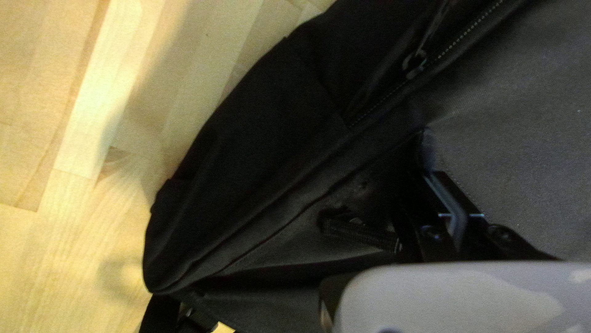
range to the spot at pixel (x=451, y=258)	103mm
range to the spot at pixel (x=40, y=79)	210mm
range to the spot at pixel (x=405, y=116)	153mm
range to the spot at pixel (x=164, y=82)	231mm
range to the spot at pixel (x=116, y=248)	264mm
